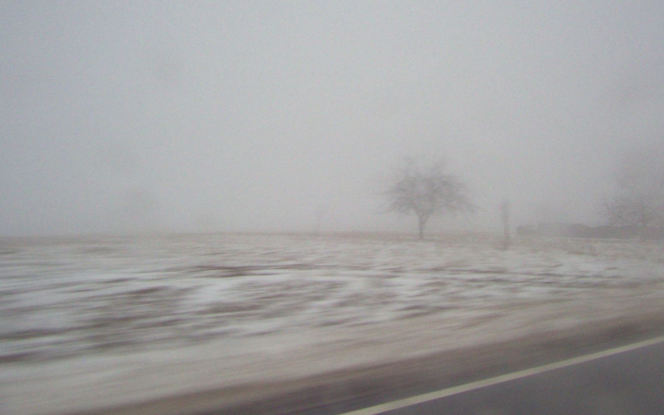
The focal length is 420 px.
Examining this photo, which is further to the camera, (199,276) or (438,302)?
(199,276)

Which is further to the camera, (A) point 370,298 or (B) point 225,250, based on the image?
(B) point 225,250

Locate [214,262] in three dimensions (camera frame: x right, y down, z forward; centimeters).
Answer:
(-376, 170, 1364)

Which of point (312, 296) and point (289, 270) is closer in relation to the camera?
point (312, 296)

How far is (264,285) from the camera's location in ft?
31.5

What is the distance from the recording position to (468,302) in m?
8.19

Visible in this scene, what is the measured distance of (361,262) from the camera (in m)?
15.2

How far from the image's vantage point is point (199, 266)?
13.1 meters

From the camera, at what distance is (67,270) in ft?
37.3

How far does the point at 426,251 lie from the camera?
66.3ft

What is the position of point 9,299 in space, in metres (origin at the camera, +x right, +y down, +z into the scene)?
(-5.63, 1.55, 7.41)

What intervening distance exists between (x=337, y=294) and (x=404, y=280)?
2.80m

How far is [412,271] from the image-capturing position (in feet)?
44.1

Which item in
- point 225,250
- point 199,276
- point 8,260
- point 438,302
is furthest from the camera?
point 225,250

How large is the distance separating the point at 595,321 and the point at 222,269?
9640 mm

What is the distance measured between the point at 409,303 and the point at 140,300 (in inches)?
195

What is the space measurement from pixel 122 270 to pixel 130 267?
571mm

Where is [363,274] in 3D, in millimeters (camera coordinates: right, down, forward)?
(897, 1802, 11665)

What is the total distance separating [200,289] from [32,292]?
3.03 metres

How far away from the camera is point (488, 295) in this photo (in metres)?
8.66

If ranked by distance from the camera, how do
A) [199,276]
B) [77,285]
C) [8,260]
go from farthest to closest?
1. [8,260]
2. [199,276]
3. [77,285]

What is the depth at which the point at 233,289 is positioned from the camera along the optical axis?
9107 mm

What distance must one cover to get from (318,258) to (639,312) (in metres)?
10.6
